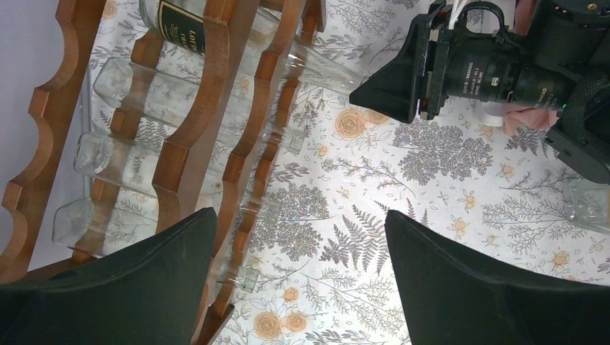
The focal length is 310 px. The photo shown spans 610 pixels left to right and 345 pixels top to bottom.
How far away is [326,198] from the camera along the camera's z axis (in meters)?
0.42

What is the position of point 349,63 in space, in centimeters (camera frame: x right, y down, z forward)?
(5.8, -15.2, 41.8)

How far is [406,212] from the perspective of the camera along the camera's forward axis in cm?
41.5

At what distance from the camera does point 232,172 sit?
0.29m

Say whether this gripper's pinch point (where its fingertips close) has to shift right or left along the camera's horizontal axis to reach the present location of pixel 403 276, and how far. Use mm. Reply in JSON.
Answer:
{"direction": "right", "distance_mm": 40}

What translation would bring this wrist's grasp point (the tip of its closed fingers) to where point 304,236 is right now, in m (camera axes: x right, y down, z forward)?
(0.000, 0.065, 0.279)

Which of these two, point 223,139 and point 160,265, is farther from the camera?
point 223,139

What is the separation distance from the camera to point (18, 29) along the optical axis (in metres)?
0.40

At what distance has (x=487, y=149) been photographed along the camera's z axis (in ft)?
1.32

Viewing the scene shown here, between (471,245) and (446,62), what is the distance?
10.07 inches

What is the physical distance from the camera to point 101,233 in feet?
1.42

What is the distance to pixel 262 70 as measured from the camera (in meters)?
0.28

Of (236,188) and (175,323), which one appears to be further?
(236,188)

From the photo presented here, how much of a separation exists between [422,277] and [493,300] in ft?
0.13

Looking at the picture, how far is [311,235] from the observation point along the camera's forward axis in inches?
16.81

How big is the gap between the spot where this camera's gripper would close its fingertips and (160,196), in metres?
0.09

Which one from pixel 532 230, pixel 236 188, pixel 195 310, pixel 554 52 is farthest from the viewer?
pixel 532 230

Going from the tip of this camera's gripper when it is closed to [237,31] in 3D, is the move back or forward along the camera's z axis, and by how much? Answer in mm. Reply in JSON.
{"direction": "forward", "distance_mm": 38}

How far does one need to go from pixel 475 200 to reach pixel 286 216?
0.832 feet

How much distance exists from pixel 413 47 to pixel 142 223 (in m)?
0.42

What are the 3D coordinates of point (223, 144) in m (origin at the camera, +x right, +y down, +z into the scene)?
(-0.115, -0.044, 0.427)

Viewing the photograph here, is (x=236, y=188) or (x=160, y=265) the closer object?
(x=160, y=265)

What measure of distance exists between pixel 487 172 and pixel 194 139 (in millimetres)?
376

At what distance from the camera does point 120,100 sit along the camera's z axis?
40.5cm

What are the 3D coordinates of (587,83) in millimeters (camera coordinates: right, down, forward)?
(200, -66, 218)

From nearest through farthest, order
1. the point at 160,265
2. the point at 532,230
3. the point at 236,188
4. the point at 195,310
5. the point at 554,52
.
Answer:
1. the point at 160,265
2. the point at 195,310
3. the point at 554,52
4. the point at 236,188
5. the point at 532,230

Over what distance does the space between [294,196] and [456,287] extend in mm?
353
